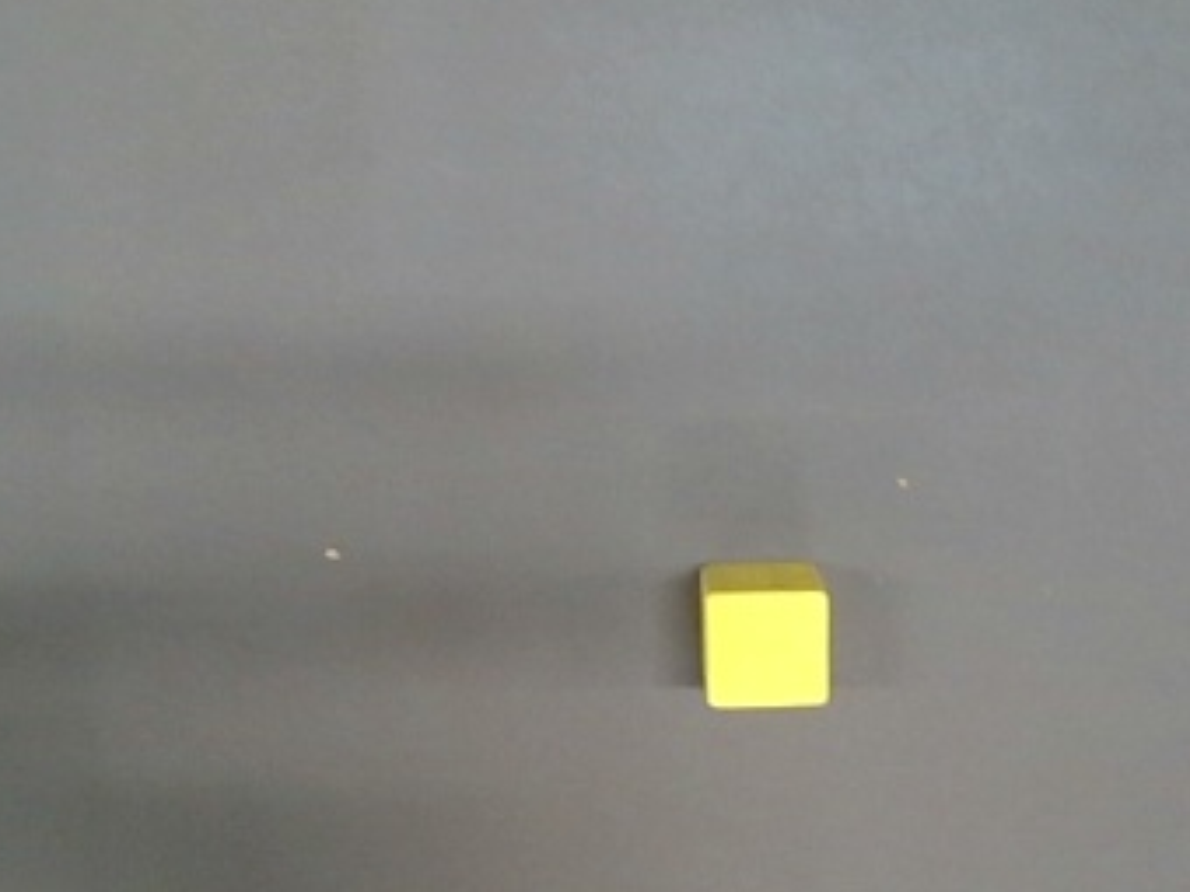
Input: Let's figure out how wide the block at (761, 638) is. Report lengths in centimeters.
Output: about 5.4 centimeters
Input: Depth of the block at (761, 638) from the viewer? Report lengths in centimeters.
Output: about 54.7 centimeters
